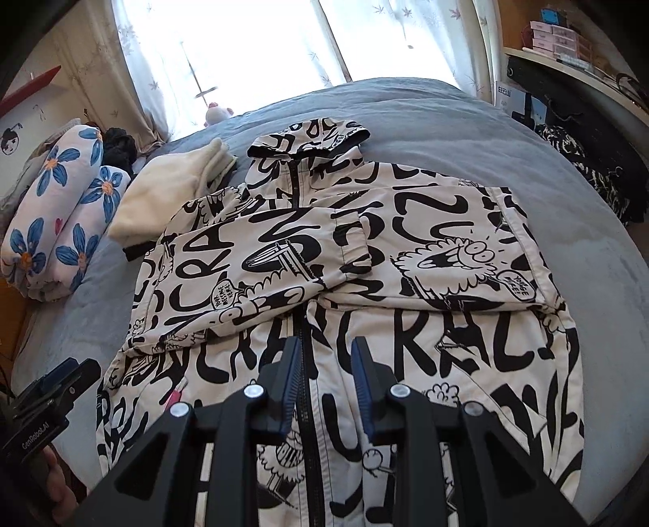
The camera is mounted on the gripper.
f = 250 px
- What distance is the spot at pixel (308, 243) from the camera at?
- 30.4 cm
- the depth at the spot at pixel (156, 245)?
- 40.3 cm
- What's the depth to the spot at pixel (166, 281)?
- 35.0 cm
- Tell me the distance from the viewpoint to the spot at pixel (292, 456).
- 16.3 cm
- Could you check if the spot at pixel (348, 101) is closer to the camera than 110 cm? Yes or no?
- Yes
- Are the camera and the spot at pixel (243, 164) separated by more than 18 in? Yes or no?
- Yes
